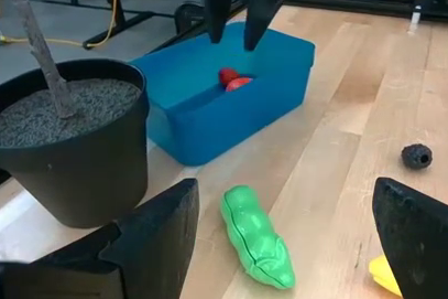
What vertical direction in the picture is the dark round plant pot at 84,173 from the lumpy green pea pod, up or down?
Answer: up
Would the robot find the lumpy green pea pod too wide for its fingers, which open to 1.3 centimeters? Write 1 for yes and 0 for no.
Answer: 1
With respect to the dark round plant pot at 84,173, is the small dark knobbly ball on the right or the left as seen in the photo?
Answer: right
To drag the small dark knobbly ball across to the lumpy green pea pod, does it go up or down in the image?
Answer: down
Horizontally, relative to the small dark knobbly ball, is the lumpy green pea pod left or right in the picture?
Answer: left
